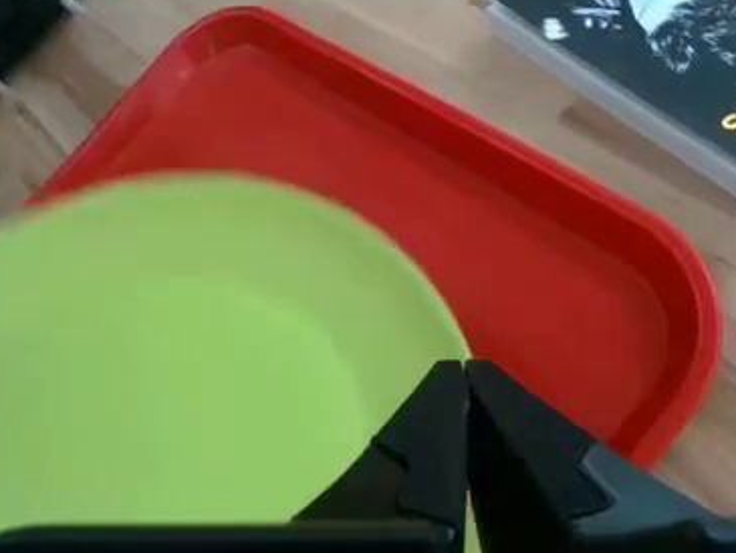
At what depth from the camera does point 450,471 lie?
0.219 ft

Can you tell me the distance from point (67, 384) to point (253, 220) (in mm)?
92

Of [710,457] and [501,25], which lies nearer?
[710,457]

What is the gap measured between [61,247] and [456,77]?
0.258m

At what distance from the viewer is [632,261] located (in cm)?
31.3

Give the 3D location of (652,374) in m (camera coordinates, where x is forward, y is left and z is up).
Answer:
(0.291, -0.130, -0.045)

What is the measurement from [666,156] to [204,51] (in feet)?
1.180

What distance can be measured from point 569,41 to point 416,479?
34.3cm

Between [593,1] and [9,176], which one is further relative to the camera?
[9,176]

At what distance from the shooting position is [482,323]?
335 millimetres

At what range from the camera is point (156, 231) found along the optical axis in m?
0.269

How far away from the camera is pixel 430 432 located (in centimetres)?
7.6

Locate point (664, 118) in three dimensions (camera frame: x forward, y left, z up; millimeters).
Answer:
(314, -147, 78)

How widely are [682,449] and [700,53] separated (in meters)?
0.197

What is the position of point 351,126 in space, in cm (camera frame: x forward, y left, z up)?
(43.2, 1.0, 9.9)

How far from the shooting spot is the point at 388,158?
40.7 centimetres

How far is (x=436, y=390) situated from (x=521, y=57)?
1.153ft

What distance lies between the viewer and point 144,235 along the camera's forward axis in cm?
26.8

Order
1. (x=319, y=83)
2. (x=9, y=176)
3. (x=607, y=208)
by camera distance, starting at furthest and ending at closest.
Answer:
(x=9, y=176), (x=319, y=83), (x=607, y=208)

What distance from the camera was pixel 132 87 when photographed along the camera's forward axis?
51.9 cm

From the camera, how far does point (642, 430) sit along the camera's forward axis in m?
0.272

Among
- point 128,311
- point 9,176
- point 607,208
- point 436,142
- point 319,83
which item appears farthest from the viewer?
point 9,176

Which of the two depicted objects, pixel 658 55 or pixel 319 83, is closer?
pixel 658 55
